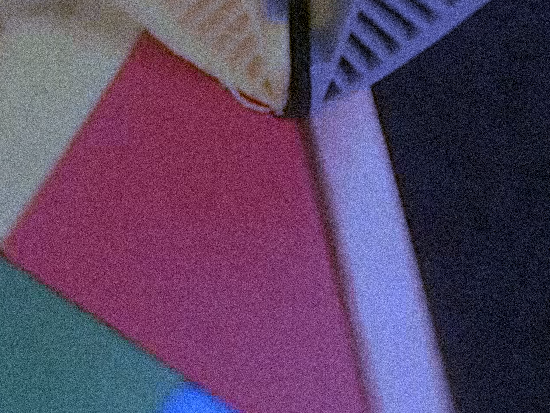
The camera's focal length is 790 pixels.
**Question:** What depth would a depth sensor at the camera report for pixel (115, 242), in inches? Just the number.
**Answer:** 4.8

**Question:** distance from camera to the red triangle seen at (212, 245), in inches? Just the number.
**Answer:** 4.8

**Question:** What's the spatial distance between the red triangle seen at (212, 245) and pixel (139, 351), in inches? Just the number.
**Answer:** 0.8

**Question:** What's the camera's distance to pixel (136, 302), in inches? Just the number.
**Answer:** 4.8

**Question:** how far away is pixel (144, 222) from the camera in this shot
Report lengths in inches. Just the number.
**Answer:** 4.8

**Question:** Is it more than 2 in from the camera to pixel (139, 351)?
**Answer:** yes

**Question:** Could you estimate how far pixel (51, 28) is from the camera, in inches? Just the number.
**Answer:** 5.0

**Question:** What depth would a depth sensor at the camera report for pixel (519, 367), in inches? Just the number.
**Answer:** 4.9

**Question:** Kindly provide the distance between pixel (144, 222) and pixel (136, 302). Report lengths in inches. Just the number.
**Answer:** 0.5

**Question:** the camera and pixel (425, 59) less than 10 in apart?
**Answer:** yes

